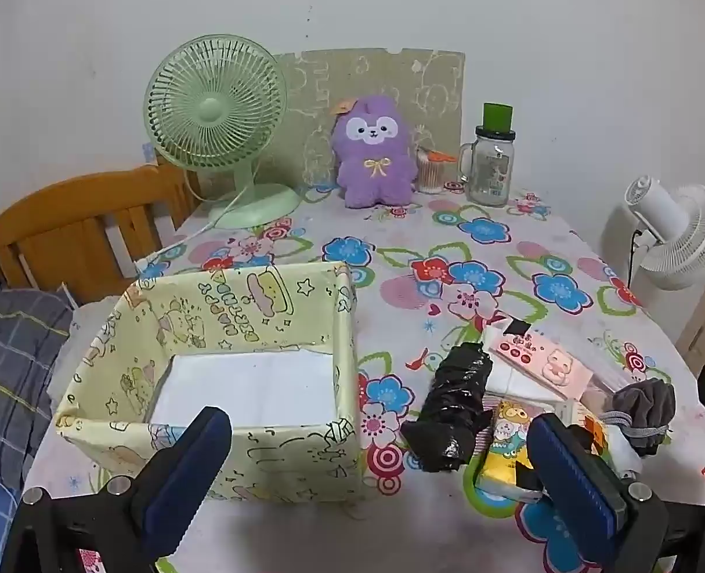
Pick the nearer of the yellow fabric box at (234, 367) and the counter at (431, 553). The counter sits closer.
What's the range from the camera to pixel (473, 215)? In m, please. Estimated at 0.578 m.
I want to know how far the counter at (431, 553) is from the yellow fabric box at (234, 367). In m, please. Roughly 0.229 m.
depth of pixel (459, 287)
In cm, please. Close to 41.2 cm.
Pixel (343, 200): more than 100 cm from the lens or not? no
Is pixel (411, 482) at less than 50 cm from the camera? yes
